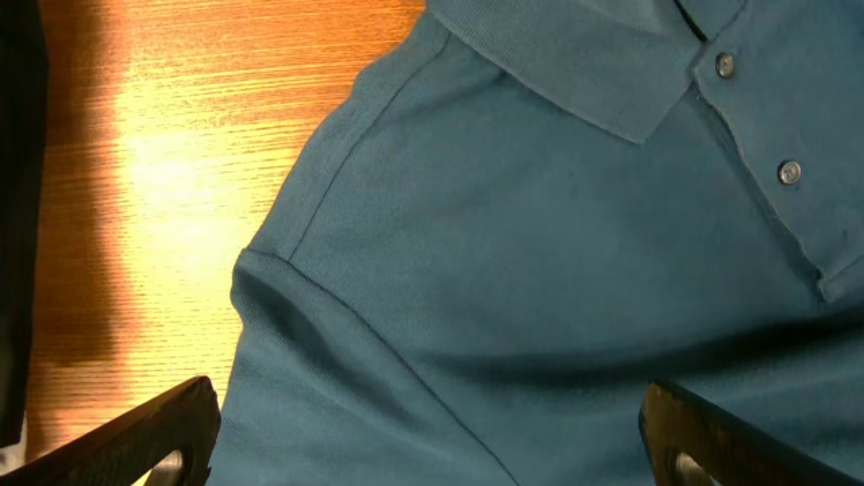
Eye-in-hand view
Seen from the camera, in which direction would pushing the collar at (601,53) sideways first bring it nearer to the button at (790,168): left or right? -> right
If I tell the robot to shift its gripper rightward in the camera frame, will that help it reach the button at (790,168)? -> yes
